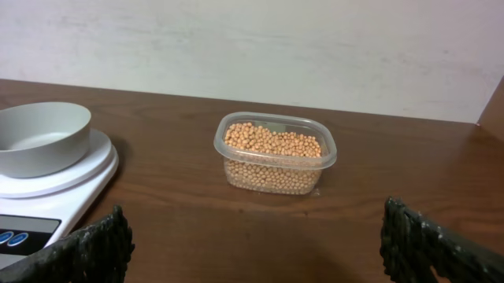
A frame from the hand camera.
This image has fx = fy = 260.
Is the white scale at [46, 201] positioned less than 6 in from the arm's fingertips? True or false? False.
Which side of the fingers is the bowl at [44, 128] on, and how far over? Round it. Left 11 in.
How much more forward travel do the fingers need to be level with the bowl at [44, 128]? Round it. Around 10 in.
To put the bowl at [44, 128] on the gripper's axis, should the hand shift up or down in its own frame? Down.
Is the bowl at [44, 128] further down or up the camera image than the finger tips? Up.
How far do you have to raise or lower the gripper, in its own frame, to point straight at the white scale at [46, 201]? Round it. Down 4 in.
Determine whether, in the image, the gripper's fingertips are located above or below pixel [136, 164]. Below.
